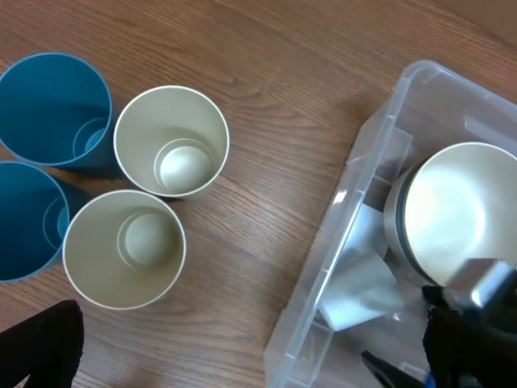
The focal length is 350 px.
**can u tell if the bowl at pixel (465, 211) is left or right of gripper**
right

**how much left or right till im lined up with the dark blue cup at pixel (52, 101)
(in meters)**
left 0.196

**Ignoring left-right and up-down, how far ahead of the fingers along the gripper's axis is the dark blue cup at pixel (52, 101), in meters?**
0.265

**How far forward until the jaws are level with the container at pixel (442, 112), in meters?**
0.338

**Teleop check — nudging the hand 0.2 m forward, would it still be short of the bowl at pixel (465, 211)?**
yes

**Sideways move to line up with the container at pixel (442, 112), please. (in meters)**
right 0.216

